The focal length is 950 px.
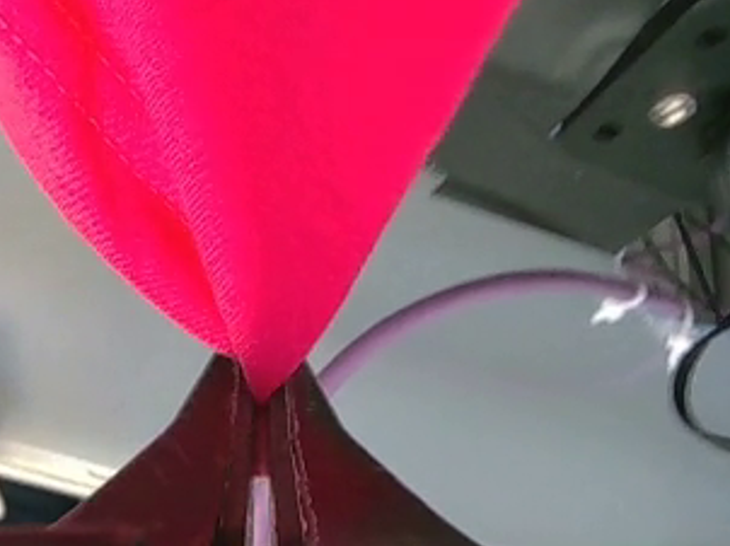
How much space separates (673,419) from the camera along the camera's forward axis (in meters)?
0.436

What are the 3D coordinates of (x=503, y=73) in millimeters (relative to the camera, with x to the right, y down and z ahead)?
(36, -53, 256)

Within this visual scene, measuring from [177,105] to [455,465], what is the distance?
1.357 feet

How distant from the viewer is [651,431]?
1.474ft

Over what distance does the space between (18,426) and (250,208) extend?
46.8cm

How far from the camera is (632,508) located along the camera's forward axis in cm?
53.9

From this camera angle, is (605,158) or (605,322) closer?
(605,158)

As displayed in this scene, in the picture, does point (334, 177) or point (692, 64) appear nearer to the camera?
point (334, 177)

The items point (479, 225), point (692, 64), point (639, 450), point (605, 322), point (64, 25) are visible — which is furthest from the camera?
point (639, 450)

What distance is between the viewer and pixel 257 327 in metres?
0.134

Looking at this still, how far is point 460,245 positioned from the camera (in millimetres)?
329

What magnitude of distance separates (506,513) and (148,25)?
19.53 inches

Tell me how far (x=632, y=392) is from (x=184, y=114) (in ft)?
1.055

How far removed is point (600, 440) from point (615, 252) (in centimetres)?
16.9

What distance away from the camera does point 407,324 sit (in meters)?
0.385

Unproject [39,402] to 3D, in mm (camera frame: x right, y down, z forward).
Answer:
(-180, 72, 514)

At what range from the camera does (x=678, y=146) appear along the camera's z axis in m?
0.271

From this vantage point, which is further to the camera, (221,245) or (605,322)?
(605,322)

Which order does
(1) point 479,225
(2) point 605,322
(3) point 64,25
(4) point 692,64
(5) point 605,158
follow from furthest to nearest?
1. (2) point 605,322
2. (1) point 479,225
3. (5) point 605,158
4. (4) point 692,64
5. (3) point 64,25

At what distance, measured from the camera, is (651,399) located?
42.2 cm

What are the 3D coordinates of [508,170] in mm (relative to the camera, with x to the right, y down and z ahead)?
(43, -31, 291)

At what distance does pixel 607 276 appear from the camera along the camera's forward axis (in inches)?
13.18
